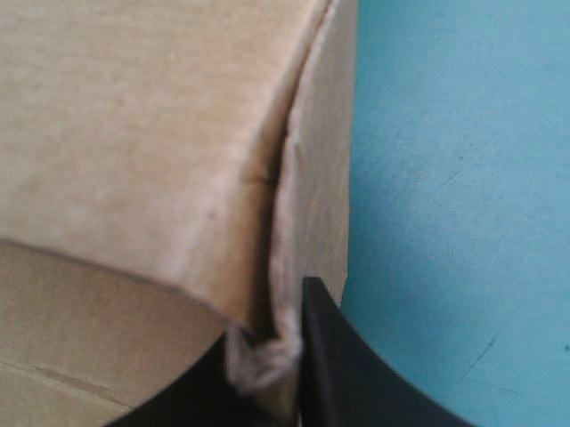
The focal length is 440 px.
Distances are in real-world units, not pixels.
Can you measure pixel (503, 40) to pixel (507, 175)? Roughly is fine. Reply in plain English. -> Going straight from pixel (503, 40) to pixel (507, 175) covers 81 mm.
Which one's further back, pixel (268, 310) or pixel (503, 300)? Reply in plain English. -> Between pixel (268, 310) and pixel (503, 300), the more distant from the lens is pixel (503, 300).
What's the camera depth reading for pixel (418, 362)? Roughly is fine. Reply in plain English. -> In this image, the depth of pixel (418, 362) is roughly 252 mm.
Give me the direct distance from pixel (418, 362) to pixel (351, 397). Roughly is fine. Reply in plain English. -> The distance of pixel (418, 362) from pixel (351, 397) is about 207 mm.
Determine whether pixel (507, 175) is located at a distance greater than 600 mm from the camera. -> no
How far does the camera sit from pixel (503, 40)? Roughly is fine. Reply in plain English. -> Measured from the camera, pixel (503, 40) is 262 mm away.
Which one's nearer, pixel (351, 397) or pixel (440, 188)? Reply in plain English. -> Comparing pixel (351, 397) with pixel (440, 188), the nearer to the camera is pixel (351, 397).
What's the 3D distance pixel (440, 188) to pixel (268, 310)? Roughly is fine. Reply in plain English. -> Taking depth into account, pixel (440, 188) and pixel (268, 310) are 199 mm apart.
